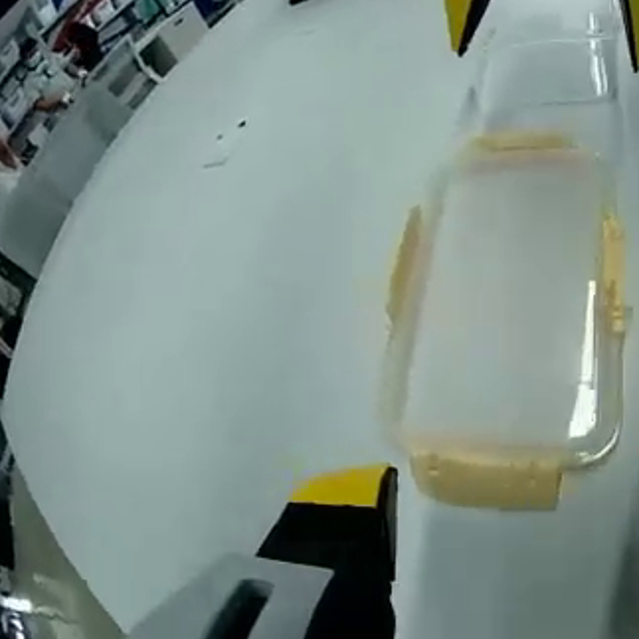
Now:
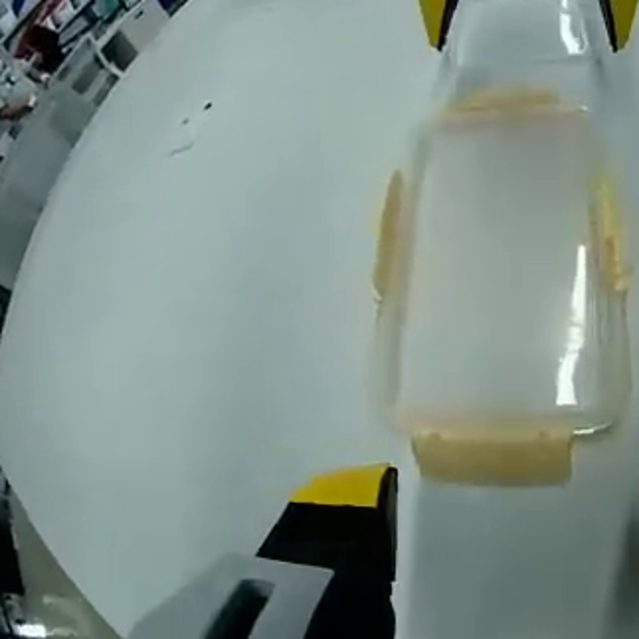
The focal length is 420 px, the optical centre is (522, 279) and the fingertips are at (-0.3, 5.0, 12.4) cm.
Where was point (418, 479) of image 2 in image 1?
[419, 496]
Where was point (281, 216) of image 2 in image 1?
[306, 238]
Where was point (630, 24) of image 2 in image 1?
out of view
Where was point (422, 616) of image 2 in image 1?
[423, 626]
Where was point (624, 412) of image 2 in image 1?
[616, 445]
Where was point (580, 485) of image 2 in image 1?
[573, 507]
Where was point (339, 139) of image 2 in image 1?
[365, 169]
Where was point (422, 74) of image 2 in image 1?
[448, 102]
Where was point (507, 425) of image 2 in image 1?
[504, 451]
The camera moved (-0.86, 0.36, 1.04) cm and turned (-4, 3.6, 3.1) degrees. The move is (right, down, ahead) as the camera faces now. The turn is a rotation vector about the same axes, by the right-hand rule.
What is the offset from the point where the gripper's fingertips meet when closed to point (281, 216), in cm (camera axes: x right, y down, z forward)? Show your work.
In image 1: (306, 238)
Lens distortion: too large to triangulate
Depth ≈ 22.6 cm
Right of the camera ≈ -14.8 cm
Down from the camera ≈ -3.8 cm
From the fingertips = (right, down, depth) − fingertips = (-14.8, -3.8, 22.6) − (-0.3, 5.0, 12.4) = (-14.5, -8.8, 10.2) cm
Between the fingers? no
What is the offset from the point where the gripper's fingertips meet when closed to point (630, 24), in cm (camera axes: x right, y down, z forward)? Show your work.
In image 1: out of view, so can't triangulate
Depth ≈ 16.8 cm
Right of the camera ≈ 5.1 cm
Down from the camera ≈ -12.1 cm
From the fingertips = (right, down, depth) − fingertips = (5.1, -12.1, 16.8) − (-0.3, 5.0, 12.4) = (5.4, -17.1, 4.4) cm
Between the fingers? no
